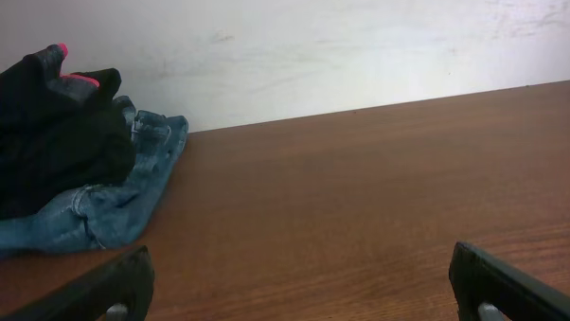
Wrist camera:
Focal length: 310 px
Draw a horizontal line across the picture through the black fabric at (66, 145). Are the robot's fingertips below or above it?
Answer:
below
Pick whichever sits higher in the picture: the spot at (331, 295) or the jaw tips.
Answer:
the jaw tips
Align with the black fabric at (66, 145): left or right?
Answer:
left
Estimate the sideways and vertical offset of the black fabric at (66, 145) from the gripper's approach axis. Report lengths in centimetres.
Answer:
left by 27.1 cm and down by 7.3 cm
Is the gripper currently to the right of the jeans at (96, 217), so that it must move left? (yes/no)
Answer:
yes
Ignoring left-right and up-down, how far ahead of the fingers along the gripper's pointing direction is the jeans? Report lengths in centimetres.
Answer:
about 19.6 cm
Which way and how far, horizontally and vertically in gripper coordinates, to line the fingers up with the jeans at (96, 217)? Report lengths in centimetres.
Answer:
left by 22.7 cm and down by 13.7 cm
